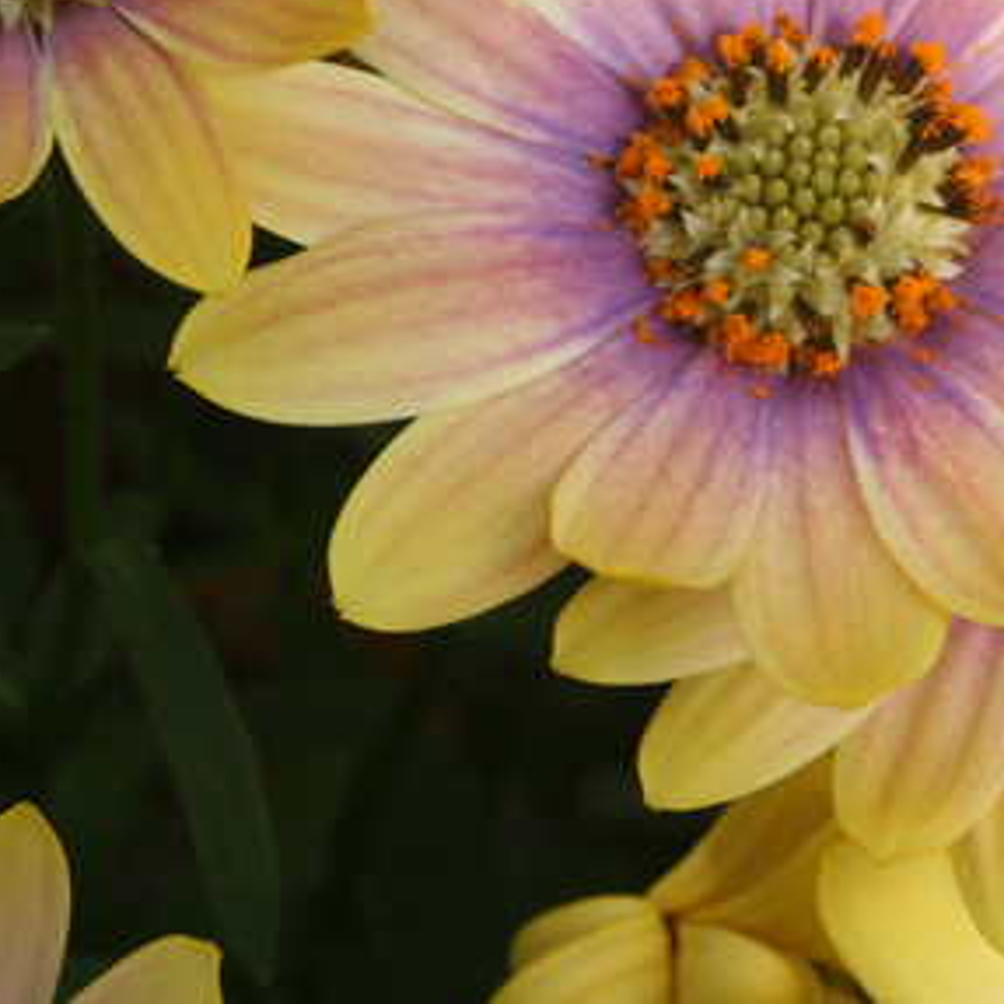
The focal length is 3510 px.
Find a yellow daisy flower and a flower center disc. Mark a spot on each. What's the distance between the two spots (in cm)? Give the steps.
Yellow daisy flower: pixel (837, 131), depth ≈ 17.1 cm
Flower center disc: pixel (806, 194), depth ≈ 16.9 cm
Difference across the image ≈ 0.3 cm
Depth difference = 17.1 - 16.9 = 0.2 cm
Straight-line distance = √(difference across the image² + depth difference²) = √(0.3² + 0.2²) = 0.4 cm
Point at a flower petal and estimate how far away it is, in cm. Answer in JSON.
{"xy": [411, 320], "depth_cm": 15.3}
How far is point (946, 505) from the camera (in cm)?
15.4
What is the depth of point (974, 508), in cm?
15.3
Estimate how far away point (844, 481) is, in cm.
15.7
